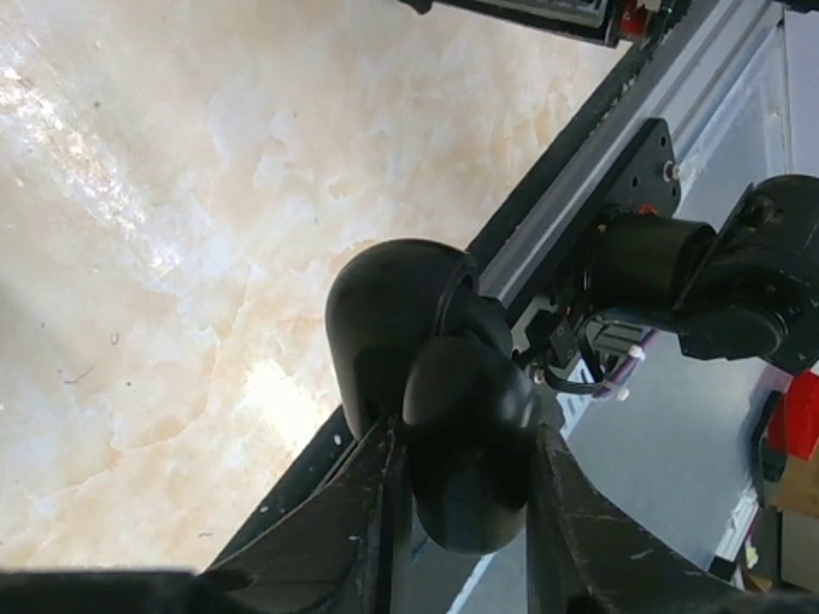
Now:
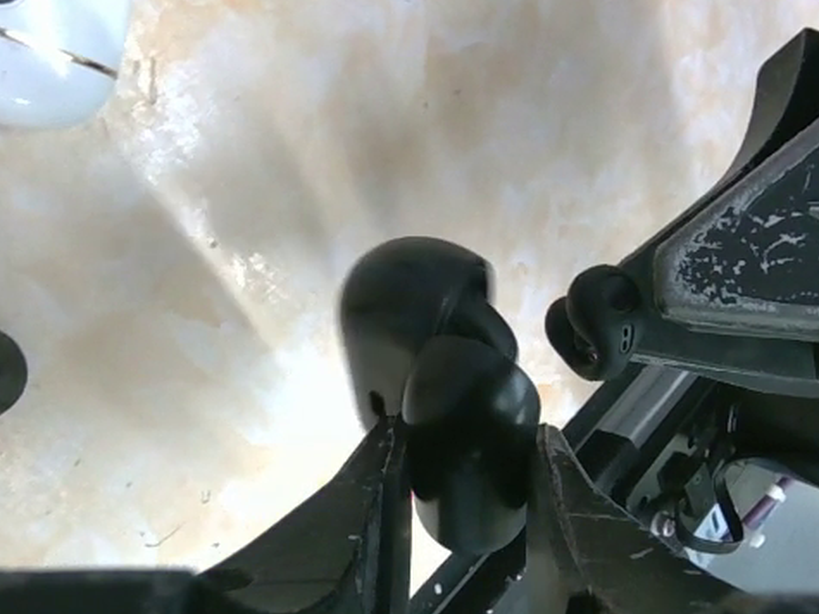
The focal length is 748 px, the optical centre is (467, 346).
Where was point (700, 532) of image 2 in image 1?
[570, 379]
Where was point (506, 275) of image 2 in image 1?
[367, 144]
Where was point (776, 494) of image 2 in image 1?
[637, 353]
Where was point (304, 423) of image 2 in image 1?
[198, 273]
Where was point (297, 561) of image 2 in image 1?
on the gripper
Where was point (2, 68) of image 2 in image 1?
out of view
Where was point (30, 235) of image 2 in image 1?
out of view
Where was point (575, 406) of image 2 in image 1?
hidden
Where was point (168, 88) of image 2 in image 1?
out of view
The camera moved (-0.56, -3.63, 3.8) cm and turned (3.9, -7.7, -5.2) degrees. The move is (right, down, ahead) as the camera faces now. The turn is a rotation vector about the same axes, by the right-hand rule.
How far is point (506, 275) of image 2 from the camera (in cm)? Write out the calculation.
Match in image 1: (367, 144)
Lens distortion: small
Without the rotation = (367, 144) rotated by (-3.9, 7.7, 5.2) degrees = (485, 195)
Parallax in y = 195 − 275 = -80 px
Pixels from centre = 195 − 346 = -151 px
Depth = (focal length × move down − pixels from centre × move ahead) / parallax = (748 × (-3.63) − (-151) × 3.8) / (-80) = (-2715.24 − (-573.8)) / (-80) = -2141.44 / (-80) = 26.8 cm
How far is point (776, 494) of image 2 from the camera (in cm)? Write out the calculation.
Match in image 1: (637, 353)
Lens distortion: small
Without the rotation = (637, 353) rotated by (-3.9, 7.7, 5.2) degrees = (744, 426)
Parallax in y = 426 − 494 = -68 px
Pixels from centre = 426 − 346 = 80 px
Depth = (focal length × move down − pixels from centre × move ahead) / parallax = (748 × (-3.63) − 80 × 3.8) / (-68) = (-2715.24 − 304) / (-68) = -3019.24 / (-68) = 44.4 cm
